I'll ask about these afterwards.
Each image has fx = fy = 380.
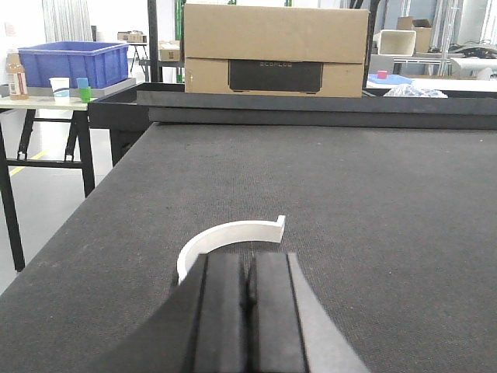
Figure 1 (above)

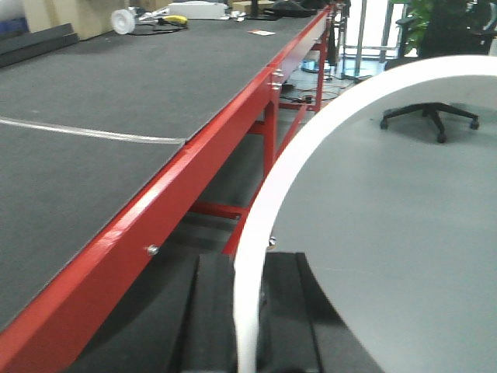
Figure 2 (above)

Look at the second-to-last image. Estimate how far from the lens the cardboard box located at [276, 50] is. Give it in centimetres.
99.1 cm

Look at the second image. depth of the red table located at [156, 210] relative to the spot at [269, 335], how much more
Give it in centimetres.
54.7 cm

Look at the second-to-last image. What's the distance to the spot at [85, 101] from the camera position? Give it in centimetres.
153.5 cm

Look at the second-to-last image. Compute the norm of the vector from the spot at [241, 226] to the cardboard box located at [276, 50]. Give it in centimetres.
66.9 cm

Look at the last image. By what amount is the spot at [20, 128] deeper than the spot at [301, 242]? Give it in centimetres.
70.1 cm

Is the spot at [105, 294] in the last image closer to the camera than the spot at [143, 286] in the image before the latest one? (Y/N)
N

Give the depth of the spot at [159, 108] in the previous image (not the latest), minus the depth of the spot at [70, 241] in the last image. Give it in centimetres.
48.0 cm

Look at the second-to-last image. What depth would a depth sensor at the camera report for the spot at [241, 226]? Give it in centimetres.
44.2 cm

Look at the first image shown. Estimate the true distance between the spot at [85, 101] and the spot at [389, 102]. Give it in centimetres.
114.3 cm

